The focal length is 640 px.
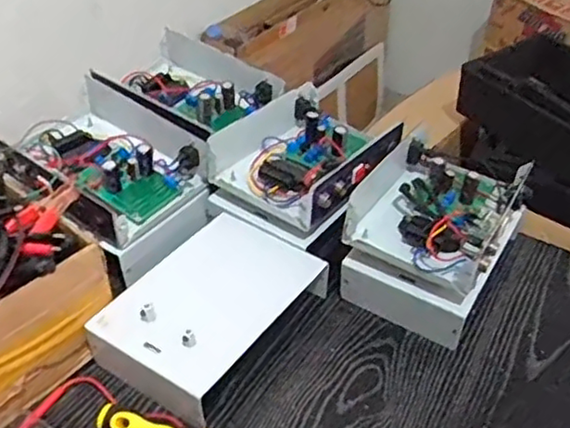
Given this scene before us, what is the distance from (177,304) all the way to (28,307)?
0.14 meters

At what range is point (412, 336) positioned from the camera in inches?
26.88

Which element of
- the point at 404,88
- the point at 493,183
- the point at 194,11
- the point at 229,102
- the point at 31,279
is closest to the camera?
the point at 31,279

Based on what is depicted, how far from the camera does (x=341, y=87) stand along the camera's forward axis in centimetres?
210.2

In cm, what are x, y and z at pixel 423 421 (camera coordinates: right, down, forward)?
(13.4, 20.2, 60.4)

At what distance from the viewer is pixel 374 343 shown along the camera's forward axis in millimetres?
672

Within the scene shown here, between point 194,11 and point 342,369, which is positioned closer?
point 342,369

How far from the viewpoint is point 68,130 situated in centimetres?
78.6

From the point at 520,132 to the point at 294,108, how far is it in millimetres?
342

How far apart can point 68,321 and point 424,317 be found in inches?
13.80

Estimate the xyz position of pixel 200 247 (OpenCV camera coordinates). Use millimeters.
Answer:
(-92, 37, 715)

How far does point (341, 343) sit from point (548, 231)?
330 mm

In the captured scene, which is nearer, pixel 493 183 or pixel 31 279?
pixel 31 279

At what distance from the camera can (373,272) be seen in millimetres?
670

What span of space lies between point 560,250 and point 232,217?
0.42m

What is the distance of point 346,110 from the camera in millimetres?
2197

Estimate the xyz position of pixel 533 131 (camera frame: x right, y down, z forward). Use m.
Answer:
(0.359, -0.120, 0.900)

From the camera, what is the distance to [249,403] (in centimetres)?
61.1

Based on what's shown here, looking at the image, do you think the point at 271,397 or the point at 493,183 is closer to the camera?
the point at 271,397

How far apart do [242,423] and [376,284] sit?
0.651 ft

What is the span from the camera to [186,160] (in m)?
0.76

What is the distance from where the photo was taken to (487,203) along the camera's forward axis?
73.1 cm

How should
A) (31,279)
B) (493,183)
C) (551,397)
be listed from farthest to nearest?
1. (493,183)
2. (551,397)
3. (31,279)
